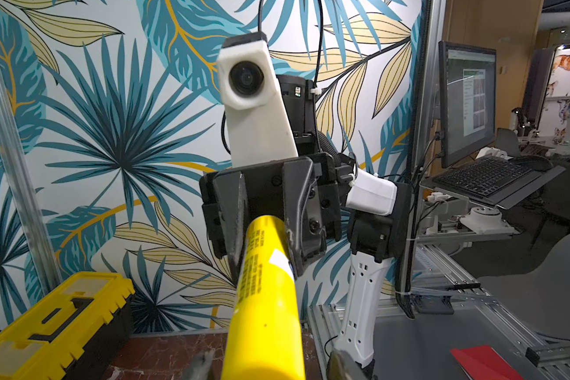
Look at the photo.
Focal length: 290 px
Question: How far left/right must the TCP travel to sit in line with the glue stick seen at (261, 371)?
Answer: Left: 0.2 cm.

